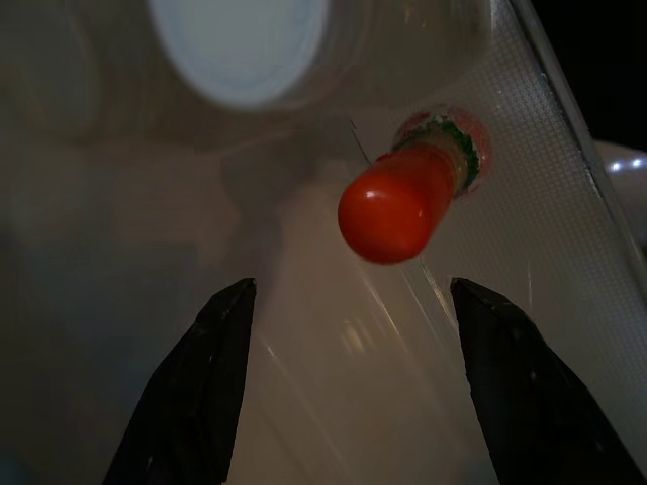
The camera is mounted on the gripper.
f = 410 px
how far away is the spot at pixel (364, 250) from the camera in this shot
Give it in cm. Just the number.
10.2

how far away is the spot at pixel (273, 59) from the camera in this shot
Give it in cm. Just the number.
7.0

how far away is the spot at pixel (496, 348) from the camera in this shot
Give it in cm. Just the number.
8.6

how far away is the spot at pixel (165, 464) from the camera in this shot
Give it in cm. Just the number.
6.7

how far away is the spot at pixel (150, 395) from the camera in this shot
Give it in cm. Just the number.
7.6

